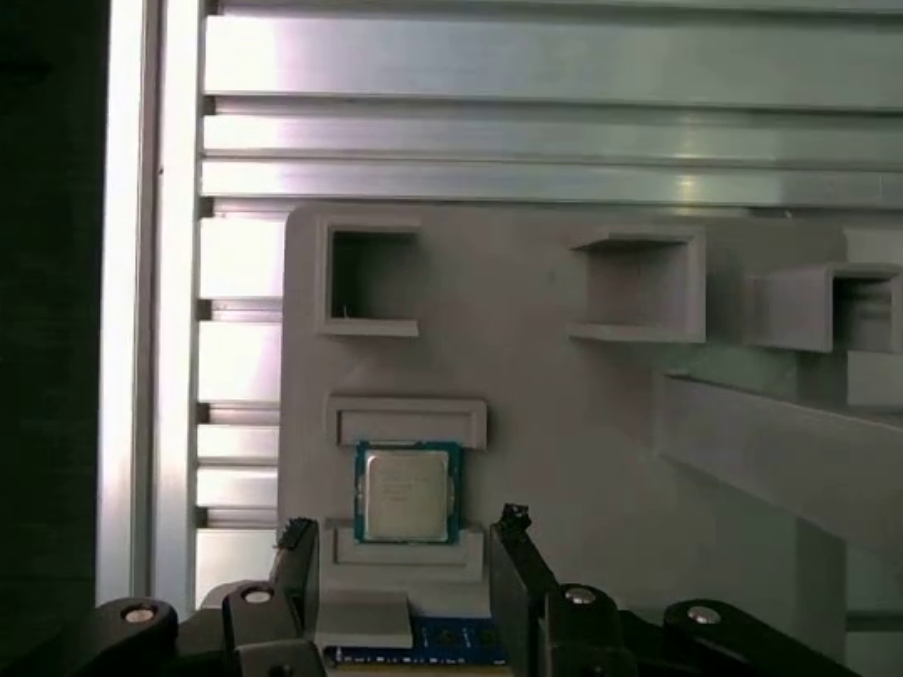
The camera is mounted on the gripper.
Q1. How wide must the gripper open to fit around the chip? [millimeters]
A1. roughly 38 mm

